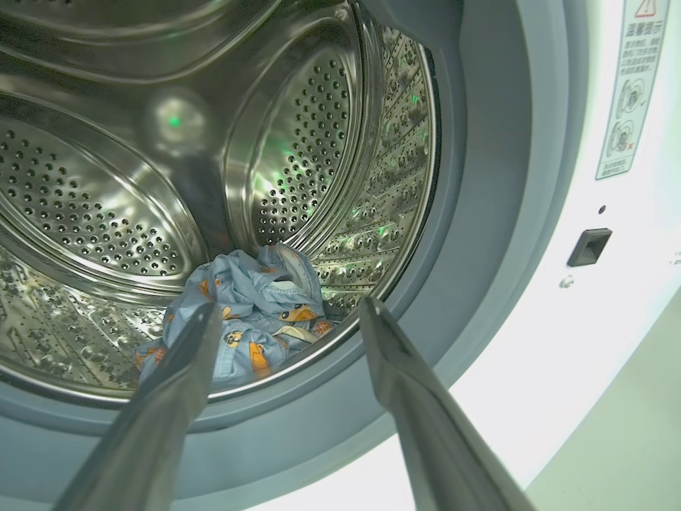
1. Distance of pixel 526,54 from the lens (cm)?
Approximately 12.7 cm
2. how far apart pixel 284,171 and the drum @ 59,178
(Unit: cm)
Approximately 27.9 cm
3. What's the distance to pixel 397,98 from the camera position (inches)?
Approximately 16.2 in
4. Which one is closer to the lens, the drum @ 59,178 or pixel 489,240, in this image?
Pixel 489,240
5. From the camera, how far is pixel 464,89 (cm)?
Approximately 17.6 cm
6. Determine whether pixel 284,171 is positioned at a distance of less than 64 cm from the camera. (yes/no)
Yes
